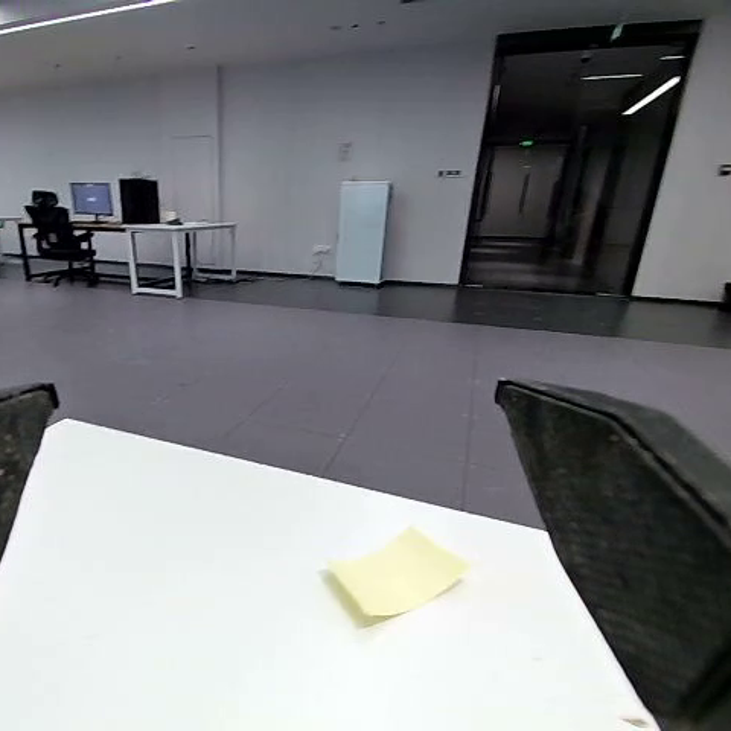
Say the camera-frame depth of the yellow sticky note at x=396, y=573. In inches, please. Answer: 12.0
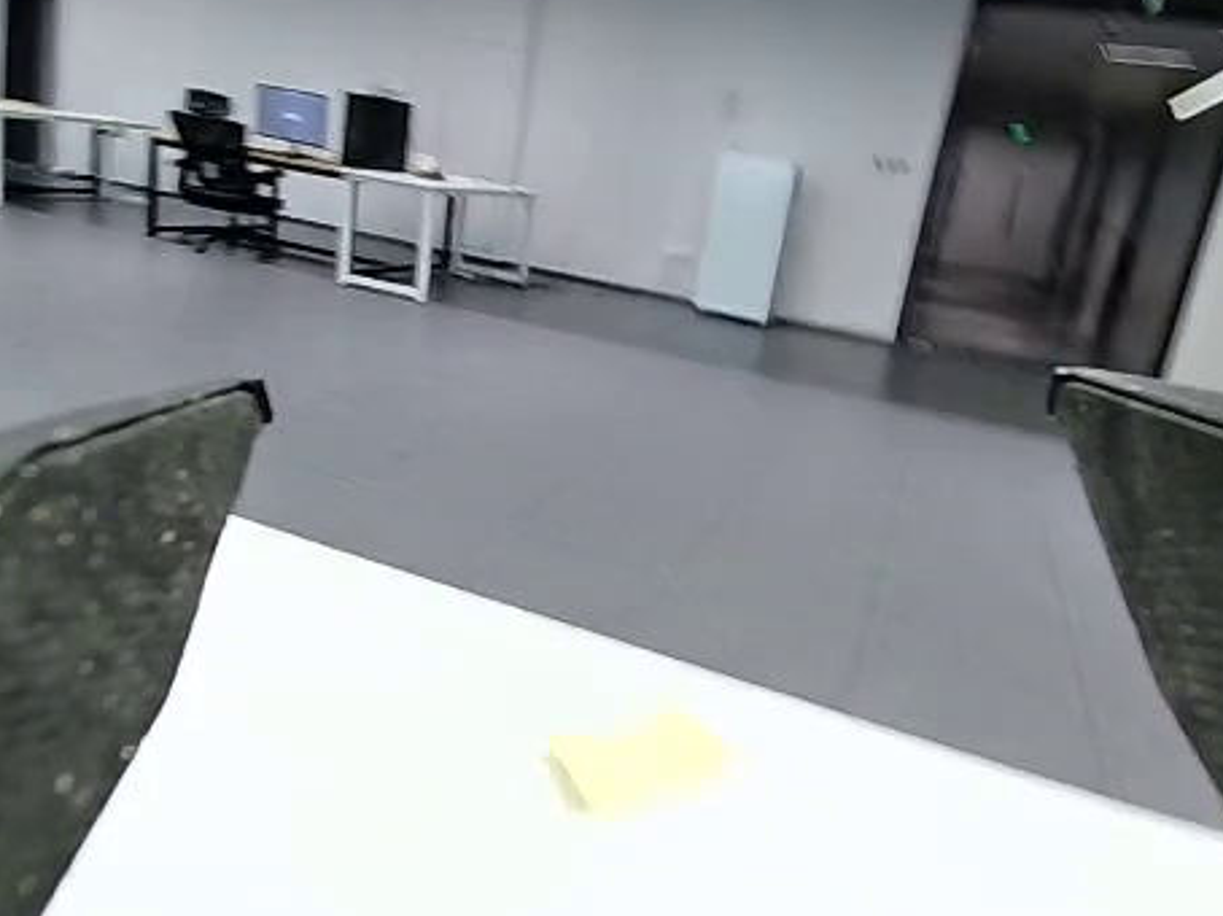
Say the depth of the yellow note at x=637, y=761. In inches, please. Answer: 16.5
